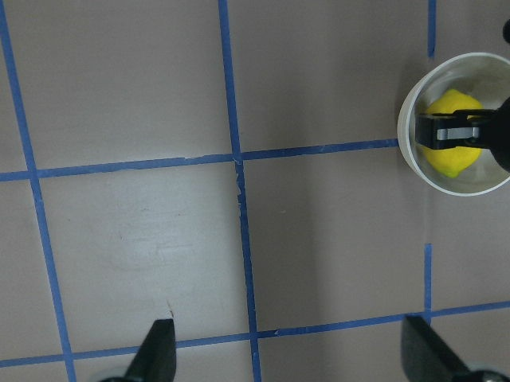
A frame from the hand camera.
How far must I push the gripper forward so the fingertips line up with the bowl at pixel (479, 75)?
27.3 cm.
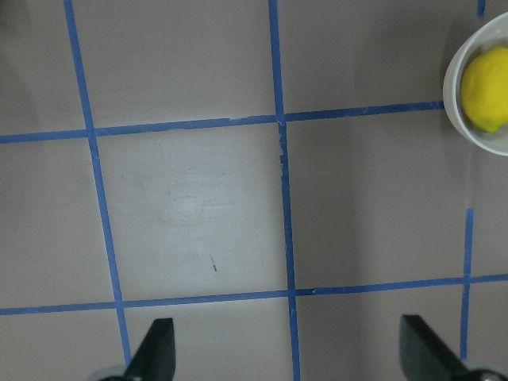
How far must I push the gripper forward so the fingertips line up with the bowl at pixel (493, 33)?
26.9 cm.
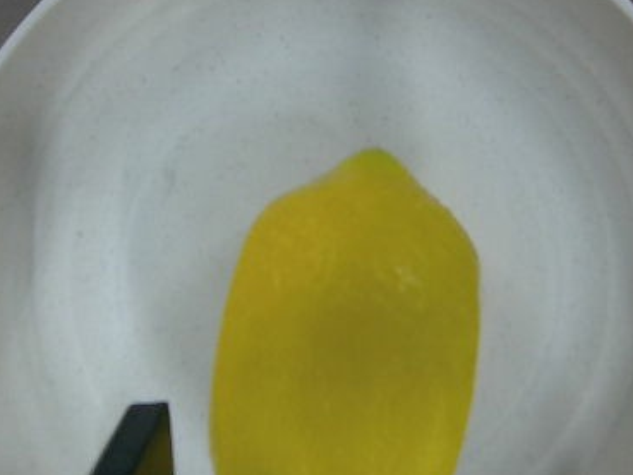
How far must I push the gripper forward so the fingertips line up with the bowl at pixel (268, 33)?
5.7 cm.
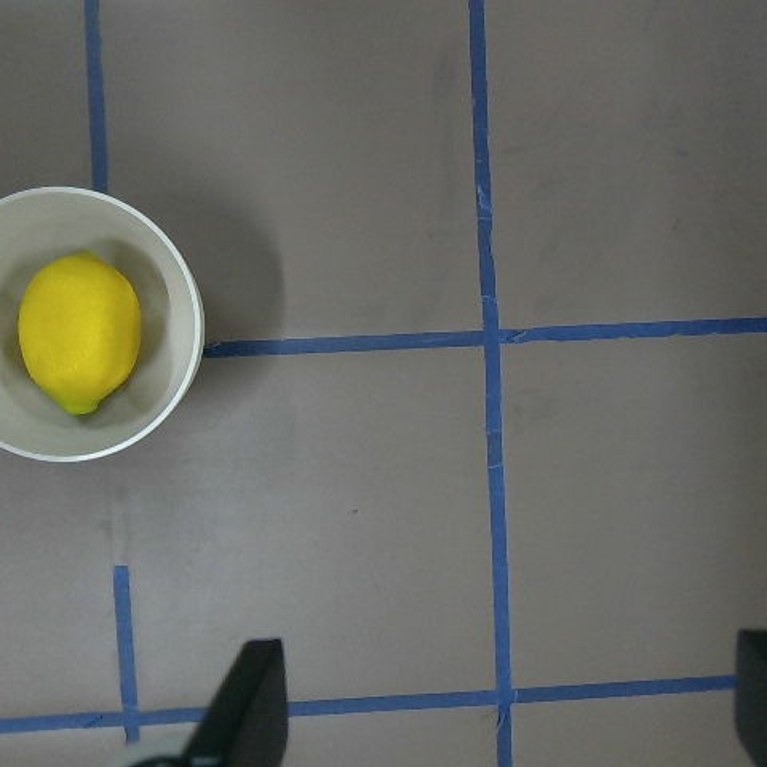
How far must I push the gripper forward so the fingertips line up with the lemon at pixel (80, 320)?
26.4 cm.
